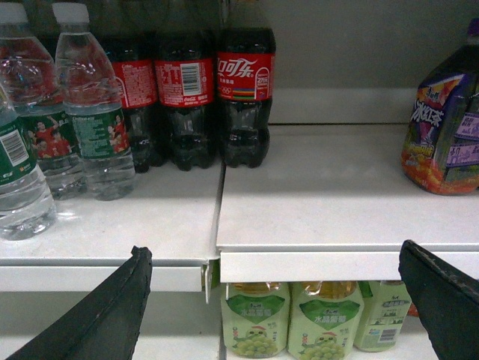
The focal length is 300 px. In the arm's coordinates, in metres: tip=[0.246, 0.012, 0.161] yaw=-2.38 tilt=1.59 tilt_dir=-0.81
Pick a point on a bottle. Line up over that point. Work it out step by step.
Bottle: pixel (92, 101)
Going straight down, the gripper lands: below the picture
Gap right in the picture ~ -0.178 m
Gap up in the picture ~ 0.248 m
Picture right, in the arm's axes = (cos(yaw), sin(yaw)) = (cos(-2.38), sin(-2.38)) = (-0.724, -0.690)
Picture up, in the arm's axes = (-sin(yaw), cos(yaw)) = (0.690, -0.724)
Move = gap right * picture right + gap up * picture up = -0.178 * (-0.724, -0.690) + 0.248 * (0.690, -0.724) = (0.300, -0.057) m
Target = tip + move = (0.246, 0.012) + (0.300, -0.057) = (0.546, -0.045) m
Distance to move = sqrt(0.300**2 + (-0.057)**2) = 0.305 m
Lined up to begin with (within 0.02 m)? 0.305 >= 0.02, so no
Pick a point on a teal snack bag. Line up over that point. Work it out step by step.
Teal snack bag: pixel (255, 310)
Going straight down, the gripper lands: below the picture
Gap right in the picture ~ 0.000 m
Gap up in the picture ~ 0.164 m
Picture right, in the arm's axes = (cos(yaw), sin(yaw)) = (cos(-2.38), sin(-2.38)) = (-0.724, -0.690)
Picture up, in the arm's axes = (-sin(yaw), cos(yaw)) = (0.690, -0.724)
Move = gap right * picture right + gap up * picture up = 0.000 * (-0.724, -0.690) + 0.164 * (0.690, -0.724) = (0.113, -0.119) m
Target = tip + move = (0.246, 0.012) + (0.113, -0.119) = (0.359, -0.107) m
Distance to move = sqrt(0.113**2 + (-0.119)**2) = 0.164 m
Lined up to begin with (within 0.02 m)? 0.164 >= 0.02, so no
